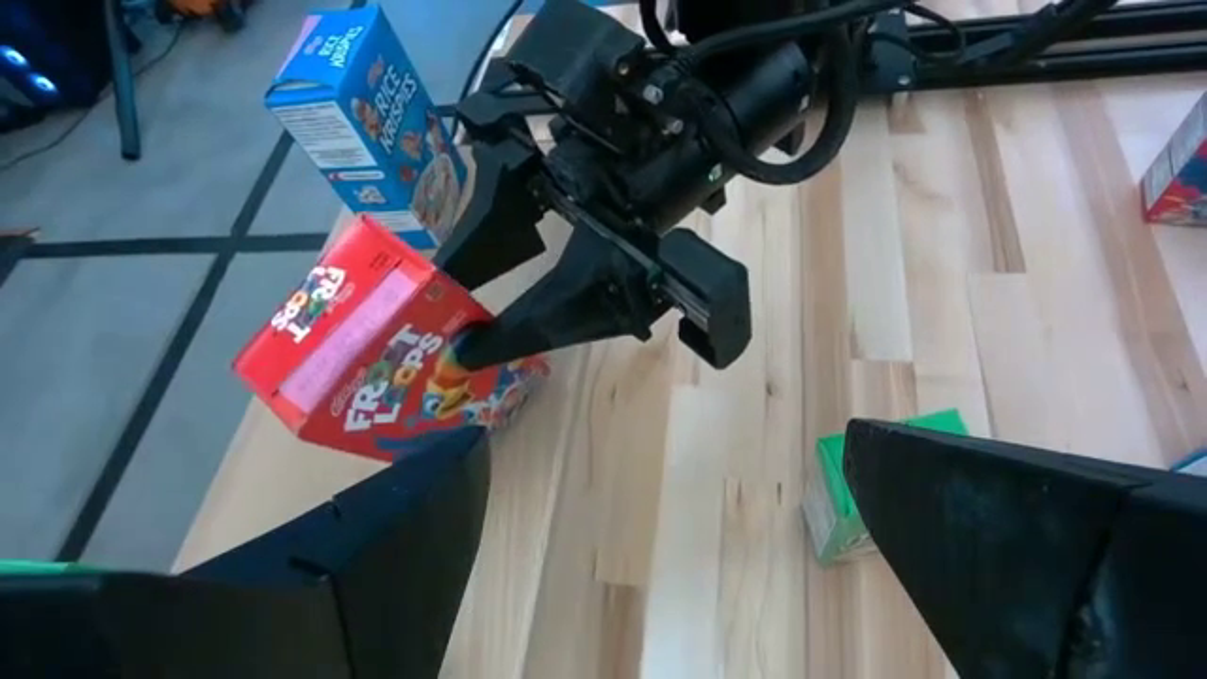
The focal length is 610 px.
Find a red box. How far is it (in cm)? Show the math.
Location: (349, 366)
Opposite edges: (323, 444), (459, 287)
Size in the image = sqrt((459 - 323)^2 + (444 - 287)^2) = 208 px
True size: about 7.5 cm
Distance from the camera = focal length * true size / size in the image = 610 * 7.5 / 208 = 22.0 cm
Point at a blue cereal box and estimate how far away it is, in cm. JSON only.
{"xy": [349, 102], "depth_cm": 30.0}
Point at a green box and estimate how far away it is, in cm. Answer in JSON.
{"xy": [832, 512], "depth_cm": 30.5}
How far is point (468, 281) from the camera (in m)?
0.295
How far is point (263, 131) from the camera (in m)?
2.316
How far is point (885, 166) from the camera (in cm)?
54.7
